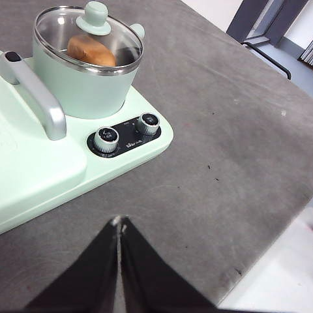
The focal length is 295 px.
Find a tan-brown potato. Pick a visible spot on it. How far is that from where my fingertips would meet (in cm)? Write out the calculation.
Where the fingertips would meet: pixel (121, 227), depth ≈ 12.3 cm
Tan-brown potato: pixel (91, 51), depth ≈ 41.7 cm
Forward = object depth - fingertip depth = 41.7 - 12.3 = 29.4 cm
Right of the fingertips ≈ -3.9 cm
Down from the fingertips ≈ -17.7 cm
Total distance = √(forward² + right² + down²) = √(29.4² + (-3.9)² + (-17.7)²) = 34.5 cm
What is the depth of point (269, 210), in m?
0.504
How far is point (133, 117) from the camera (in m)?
0.471
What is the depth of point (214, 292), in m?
0.383
